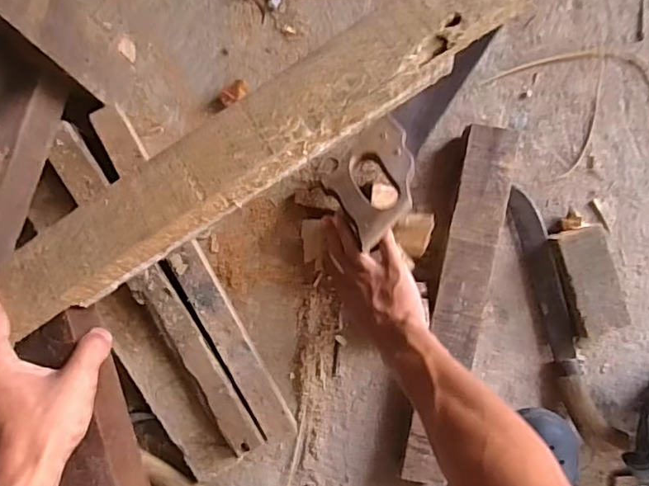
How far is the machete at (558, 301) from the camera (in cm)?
66.2
